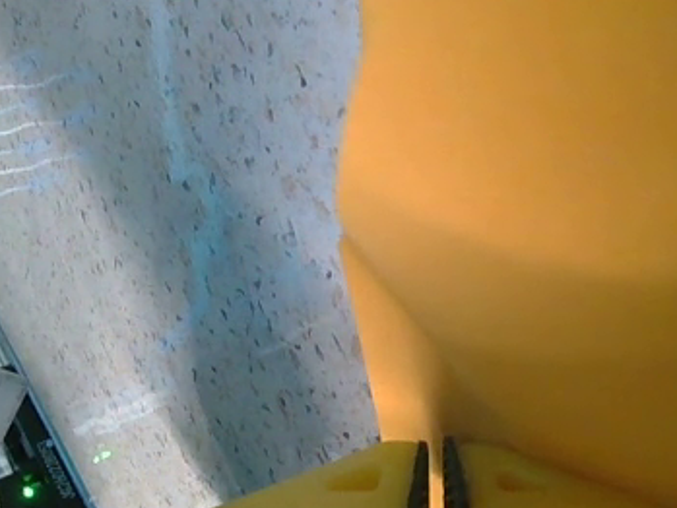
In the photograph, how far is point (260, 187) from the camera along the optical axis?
12.6 centimetres

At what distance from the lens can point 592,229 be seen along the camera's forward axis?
0.068 meters

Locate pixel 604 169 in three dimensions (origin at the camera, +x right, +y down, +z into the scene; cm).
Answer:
(2.4, -0.7, 6.5)

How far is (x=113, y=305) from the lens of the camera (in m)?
0.235

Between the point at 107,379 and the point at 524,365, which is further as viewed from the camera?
the point at 107,379

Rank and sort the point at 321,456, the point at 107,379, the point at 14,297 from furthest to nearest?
the point at 14,297 → the point at 107,379 → the point at 321,456

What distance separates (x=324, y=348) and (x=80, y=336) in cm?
19.2

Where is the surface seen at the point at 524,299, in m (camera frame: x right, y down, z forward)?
(0.019, 0.005, 0.078)

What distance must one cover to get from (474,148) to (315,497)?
0.038 m

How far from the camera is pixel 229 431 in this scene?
0.179 m

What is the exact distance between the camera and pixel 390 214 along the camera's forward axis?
0.308ft

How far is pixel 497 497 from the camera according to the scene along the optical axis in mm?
74

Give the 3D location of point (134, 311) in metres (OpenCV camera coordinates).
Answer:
(-0.055, 0.015, 0.216)

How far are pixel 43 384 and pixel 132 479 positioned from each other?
14.2 cm

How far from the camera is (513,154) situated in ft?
0.241

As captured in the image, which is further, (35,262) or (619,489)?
(35,262)

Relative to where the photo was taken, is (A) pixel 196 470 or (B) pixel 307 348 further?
(A) pixel 196 470

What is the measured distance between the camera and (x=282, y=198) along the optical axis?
12.1 cm

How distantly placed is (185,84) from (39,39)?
9.9 centimetres

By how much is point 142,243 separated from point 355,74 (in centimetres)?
11.2

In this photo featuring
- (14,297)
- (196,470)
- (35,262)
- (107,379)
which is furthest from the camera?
(14,297)

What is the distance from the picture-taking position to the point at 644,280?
0.065m

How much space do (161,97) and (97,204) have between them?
74 mm
